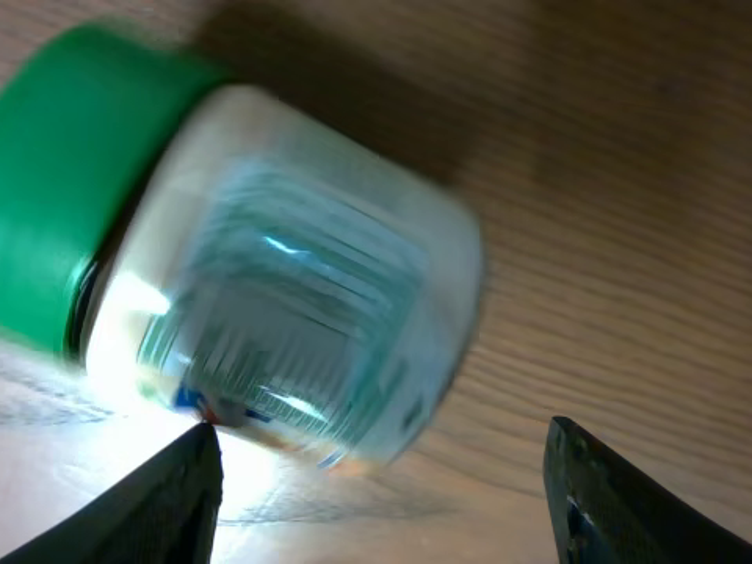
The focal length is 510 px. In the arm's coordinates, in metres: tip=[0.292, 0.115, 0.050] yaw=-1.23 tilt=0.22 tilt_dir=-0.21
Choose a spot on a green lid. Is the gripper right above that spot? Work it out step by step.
Green lid: pixel (82, 122)
Spot straight below the gripper: (369, 442)
Offset right in the image ≈ -0.052 m
Offset up in the image ≈ 0.062 m
Image right, in the arm's axes = (cos(yaw), sin(yaw)) = (cos(-1.23), sin(-1.23)) = (0.334, -0.942)
Image up, in the arm's axes = (-sin(yaw), cos(yaw)) = (0.942, 0.334)
Move = offset right × image right + offset up × image up = -0.052 × (0.334, -0.942) + 0.062 × (0.942, 0.334) = (0.041, 0.070) m
Goal = tip + move = (0.292, 0.115) + (0.041, 0.070) = (0.333, 0.185) m
Distance to move = √(0.041² + 0.070²) = 0.081 m
Lined up (within 0.02 m)? 0.081 ≥ 0.02, so no
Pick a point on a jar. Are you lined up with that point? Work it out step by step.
Jar: pixel (182, 237)
Spot straight below the gripper: (369, 442)
Offset right in the image ≈ -0.034 m
Offset up in the image ≈ 0.043 m
Image right, in the arm's axes = (cos(yaw), sin(yaw)) = (cos(-1.23), sin(-1.23)) = (0.334, -0.942)
Image up, in the arm's axes = (-sin(yaw), cos(yaw)) = (0.942, 0.334)
Move = offset right × image right + offset up × image up = -0.034 × (0.334, -0.942) + 0.043 × (0.942, 0.334) = (0.029, 0.046) m
Goal = tip + move = (0.292, 0.115) + (0.029, 0.046) = (0.321, 0.161) m
Distance to move = √(0.029² + 0.046²) = 0.054 m
Lined up (within 0.02 m)? 0.054 ≥ 0.02, so no
